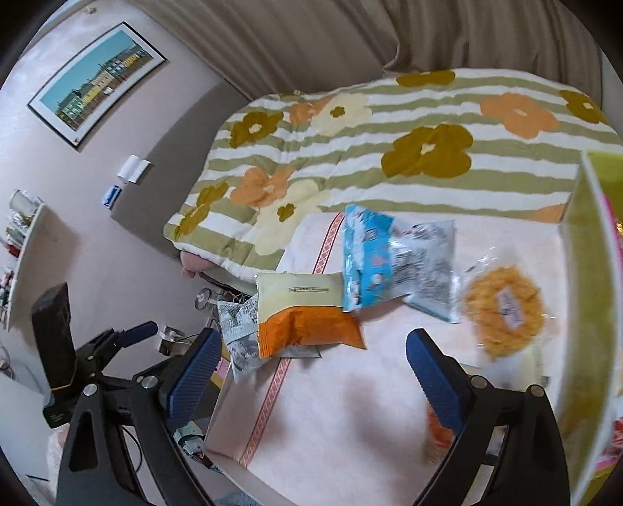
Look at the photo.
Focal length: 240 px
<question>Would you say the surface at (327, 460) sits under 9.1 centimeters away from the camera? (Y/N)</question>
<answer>N</answer>
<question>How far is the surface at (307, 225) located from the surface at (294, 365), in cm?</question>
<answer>approximately 20.8 centimeters</answer>
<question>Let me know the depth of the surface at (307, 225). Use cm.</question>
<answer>approximately 36.9 centimeters</answer>
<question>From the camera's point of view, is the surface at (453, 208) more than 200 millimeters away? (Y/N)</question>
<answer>Y</answer>
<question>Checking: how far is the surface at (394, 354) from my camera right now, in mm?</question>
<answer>approximately 220 millimeters</answer>
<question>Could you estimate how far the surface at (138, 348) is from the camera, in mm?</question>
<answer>approximately 880 millimeters</answer>
